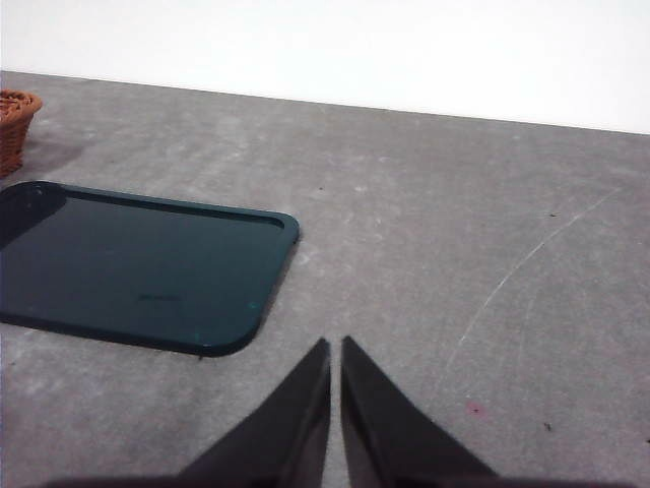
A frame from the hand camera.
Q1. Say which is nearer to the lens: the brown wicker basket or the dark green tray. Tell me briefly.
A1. Pretty sure it's the dark green tray.

